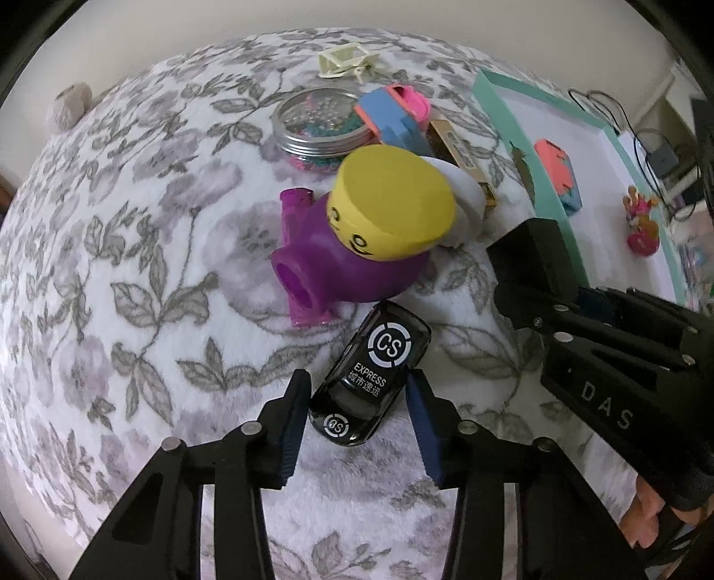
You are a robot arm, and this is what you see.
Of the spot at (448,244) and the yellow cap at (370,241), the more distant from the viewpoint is the spot at (448,244).
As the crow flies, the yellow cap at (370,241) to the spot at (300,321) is 5.8 cm.
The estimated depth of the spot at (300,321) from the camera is 12.6 cm.
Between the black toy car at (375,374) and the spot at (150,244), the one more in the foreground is the black toy car at (375,374).
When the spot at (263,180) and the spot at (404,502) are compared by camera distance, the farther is the spot at (263,180).
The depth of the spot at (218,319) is 13.4 cm.
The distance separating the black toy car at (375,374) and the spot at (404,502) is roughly 7.7 cm.
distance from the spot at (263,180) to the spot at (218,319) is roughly 9.2 cm
